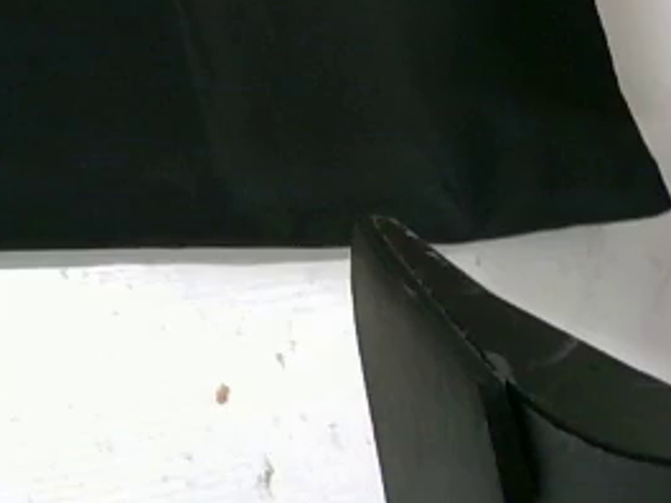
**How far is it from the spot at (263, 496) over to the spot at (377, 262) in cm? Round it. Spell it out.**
seventeen centimetres

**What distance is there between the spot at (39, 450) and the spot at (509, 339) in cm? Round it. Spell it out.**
seventeen centimetres

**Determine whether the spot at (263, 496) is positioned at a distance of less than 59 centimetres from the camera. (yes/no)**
yes

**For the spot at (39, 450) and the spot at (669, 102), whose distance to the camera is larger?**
the spot at (669, 102)

